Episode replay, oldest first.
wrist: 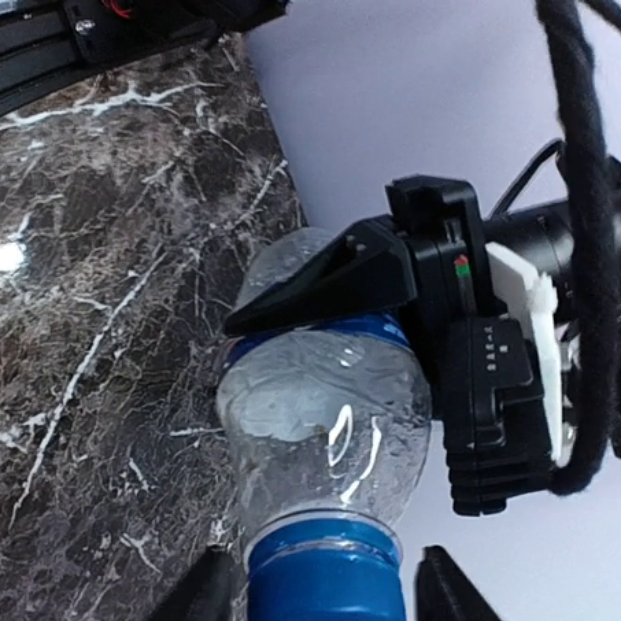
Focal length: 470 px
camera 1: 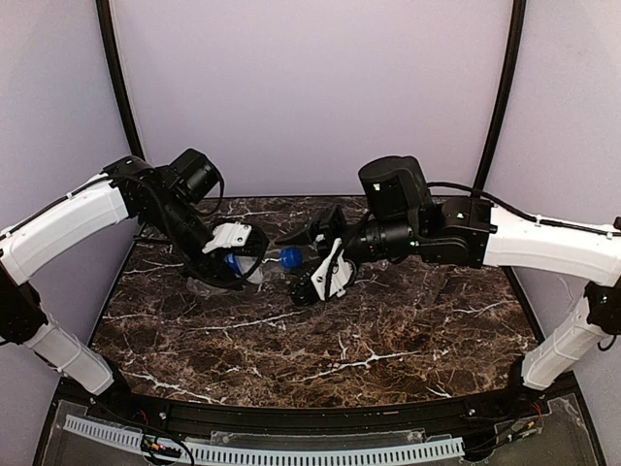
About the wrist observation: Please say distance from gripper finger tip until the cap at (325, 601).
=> 2.8 centimeters
